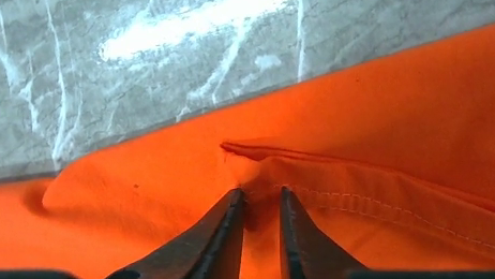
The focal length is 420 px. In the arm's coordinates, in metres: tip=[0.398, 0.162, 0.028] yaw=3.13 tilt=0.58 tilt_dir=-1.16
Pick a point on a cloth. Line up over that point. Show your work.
Cloth: pixel (451, 153)
Where the gripper would land: (261, 199)
Gap right in the image ≈ 0.061 m
Gap up in the image ≈ 0.022 m
Image right, in the arm's axes = (cos(yaw), sin(yaw)) = (cos(3.13), sin(3.13)) = (-1.000, 0.012)
Image up, in the arm's axes = (-sin(yaw), cos(yaw)) = (-0.012, -1.000)
Move = gap right × image right + gap up × image up = 0.061 × (-1.000, 0.012) + 0.022 × (-0.012, -1.000) = (-0.061, -0.021) m
New position = tip + move = (0.398, 0.162) + (-0.061, -0.021) = (0.337, 0.141) m
Distance to move = √((-0.061)² + (-0.021)²) = 0.065 m
Already lined up (within 0.02 m)? 0.065 ≥ 0.02, so no
